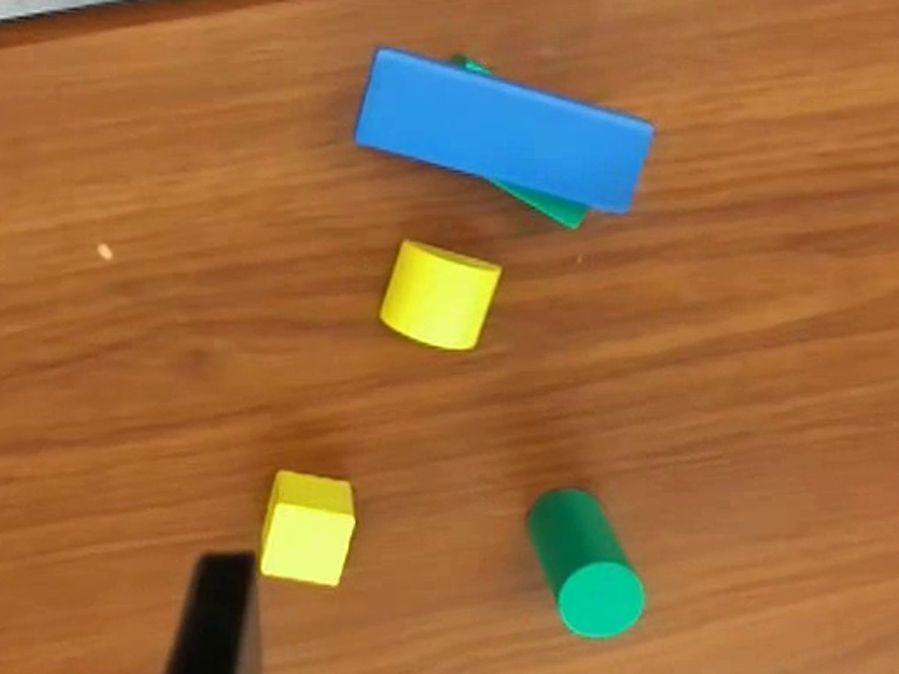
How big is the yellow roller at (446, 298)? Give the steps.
Actual span ≈ 3.5 cm
Edge pixels: (389, 280), (486, 312)
Apparent span = √((486 − 389)² + (312 − 280)²) = 102 px
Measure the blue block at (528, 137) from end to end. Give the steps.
Actual span ≈ 8.5 cm
Edge pixels: (366, 94), (640, 168)
Apparent span = √((640 − 366)² + (168 − 94)²) = 284 px
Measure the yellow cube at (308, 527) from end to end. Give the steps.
Actual span ≈ 3.8 cm
Edge pixels: (300, 581), (317, 478)
Apparent span = √((317 − 300)² + (581 − 478)²) = 104 px
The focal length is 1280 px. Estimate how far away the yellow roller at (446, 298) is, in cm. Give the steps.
Distance from the camera = focal length × actual span / apparent span = 1280 × 3.5 / 102 = 43.9 cm
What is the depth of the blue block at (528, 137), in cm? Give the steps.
Distance from the camera = focal length × actual span / apparent span = 1280 × 8.5 / 284 = 38.3 cm
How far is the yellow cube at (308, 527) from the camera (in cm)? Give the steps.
Distance from the camera = focal length × actual span / apparent span = 1280 × 3.8 / 104 = 46.8 cm
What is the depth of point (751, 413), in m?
0.474
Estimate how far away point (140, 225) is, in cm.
44.1
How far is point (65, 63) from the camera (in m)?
0.418
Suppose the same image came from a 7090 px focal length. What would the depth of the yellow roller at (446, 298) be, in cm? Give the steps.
Distance from the camera = focal length × actual span / apparent span = 7090 × 3.5 / 102 = 243.3 cm
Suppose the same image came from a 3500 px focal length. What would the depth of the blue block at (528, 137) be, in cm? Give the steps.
Distance from the camera = focal length × actual span / apparent span = 3500 × 8.5 / 284 = 104.8 cm
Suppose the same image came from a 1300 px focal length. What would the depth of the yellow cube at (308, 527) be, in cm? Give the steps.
Distance from the camera = focal length × actual span / apparent span = 1300 × 3.8 / 104 = 47.5 cm
